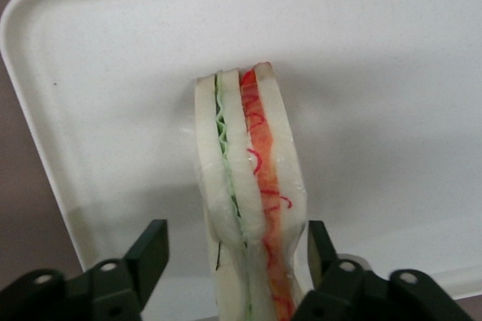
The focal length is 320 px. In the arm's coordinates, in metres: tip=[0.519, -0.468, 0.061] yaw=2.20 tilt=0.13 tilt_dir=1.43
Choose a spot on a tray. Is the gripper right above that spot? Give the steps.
Tray: at (407, 52)
Where the gripper would land: (239, 230)
Error right in the image ≈ 0.114 m
Error up in the image ≈ 0.088 m
Image right, in the arm's axes = (cos(yaw), sin(yaw)) = (cos(2.20), sin(2.20)) = (-0.589, 0.808)
Image up, in the arm's axes = (-sin(yaw), cos(yaw)) = (-0.808, -0.589)
Move = error right × image right + error up × image up = 0.114 × (-0.589, 0.808) + 0.088 × (-0.808, -0.589) = (-0.138, 0.040) m
Goal = tip + move = (0.519, -0.468) + (-0.138, 0.040) = (0.381, -0.428) m
Length of the move = √((-0.138)² + 0.040²) = 0.144 m
Lined up (within 0.02 m)? 0.144 ≥ 0.02, so no
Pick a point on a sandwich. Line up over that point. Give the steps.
Sandwich: at (249, 198)
Where the gripper would land: (239, 230)
Error right in the image ≈ 0.005 m
Error up in the image ≈ 0.027 m
Image right, in the arm's axes = (cos(yaw), sin(yaw)) = (cos(2.20), sin(2.20)) = (-0.589, 0.808)
Image up, in the arm's axes = (-sin(yaw), cos(yaw)) = (-0.808, -0.589)
Move = error right × image right + error up × image up = 0.005 × (-0.589, 0.808) + 0.027 × (-0.808, -0.589) = (-0.025, -0.012) m
Goal = tip + move = (0.519, -0.468) + (-0.025, -0.012) = (0.494, -0.480) m
Length of the move = √((-0.025)² + (-0.012)²) = 0.028 m
Lined up before the move (within 0.02 m)? 0.028 ≥ 0.02, so no
